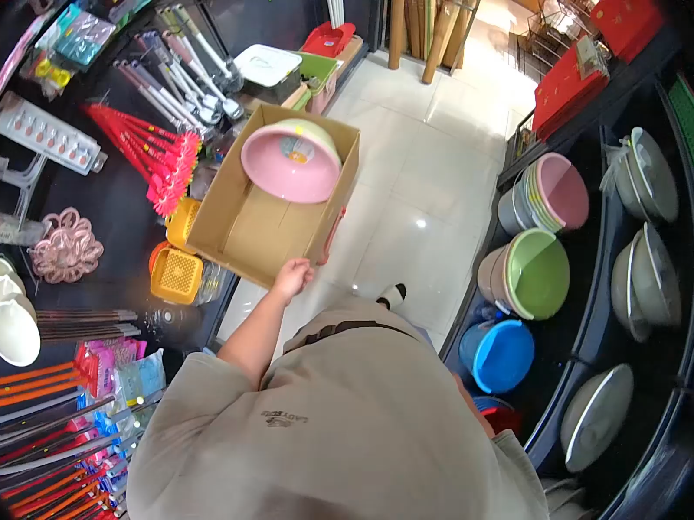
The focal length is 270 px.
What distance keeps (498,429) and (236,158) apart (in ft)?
5.63

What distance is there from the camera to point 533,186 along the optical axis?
0.95 meters

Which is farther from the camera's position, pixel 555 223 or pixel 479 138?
pixel 479 138

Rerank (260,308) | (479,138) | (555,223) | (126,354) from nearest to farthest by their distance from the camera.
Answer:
(260,308)
(126,354)
(555,223)
(479,138)

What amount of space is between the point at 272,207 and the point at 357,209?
629mm

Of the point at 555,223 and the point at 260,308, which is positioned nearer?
the point at 260,308

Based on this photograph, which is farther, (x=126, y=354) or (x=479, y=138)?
(x=479, y=138)

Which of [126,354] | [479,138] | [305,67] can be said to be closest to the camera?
[126,354]

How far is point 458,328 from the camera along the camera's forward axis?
1.35 metres

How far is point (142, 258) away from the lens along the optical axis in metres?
1.08

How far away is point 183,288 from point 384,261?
1.07 meters

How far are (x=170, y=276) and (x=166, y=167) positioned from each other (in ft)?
1.79

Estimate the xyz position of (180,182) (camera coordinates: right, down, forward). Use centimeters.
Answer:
(-59.0, -28.2, 79.2)

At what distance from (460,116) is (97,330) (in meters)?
2.62

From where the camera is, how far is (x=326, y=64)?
1.30m

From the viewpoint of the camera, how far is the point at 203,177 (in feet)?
3.91

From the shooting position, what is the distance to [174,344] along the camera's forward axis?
1.08 metres

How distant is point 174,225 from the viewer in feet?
3.47

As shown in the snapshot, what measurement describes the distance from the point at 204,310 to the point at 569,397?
5.169 feet

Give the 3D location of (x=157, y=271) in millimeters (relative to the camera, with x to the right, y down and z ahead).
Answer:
(-879, 52, 1017)

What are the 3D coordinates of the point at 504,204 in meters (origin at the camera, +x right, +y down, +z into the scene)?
(0.932, -0.329, 1.362)

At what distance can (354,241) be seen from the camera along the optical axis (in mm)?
1518

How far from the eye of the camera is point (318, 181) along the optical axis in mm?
975
